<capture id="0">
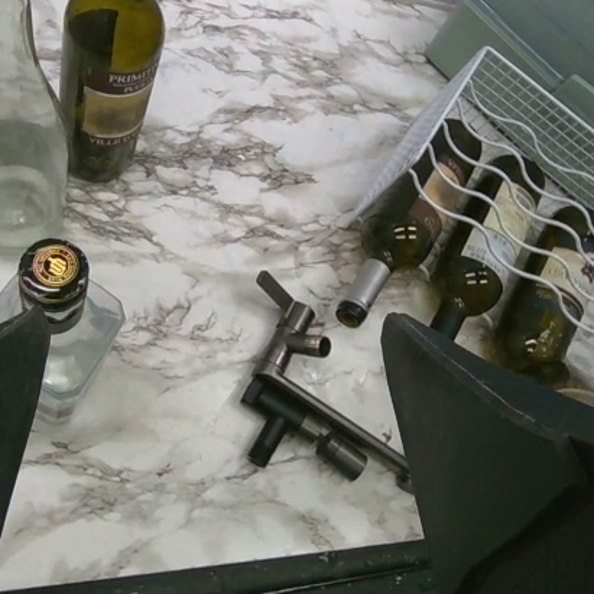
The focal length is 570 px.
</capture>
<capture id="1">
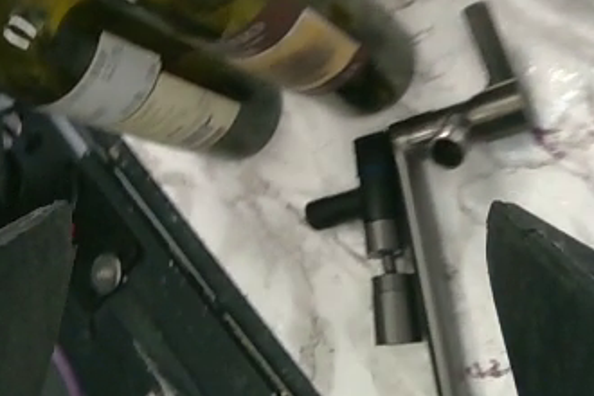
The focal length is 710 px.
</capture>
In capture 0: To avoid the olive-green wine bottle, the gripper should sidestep right.
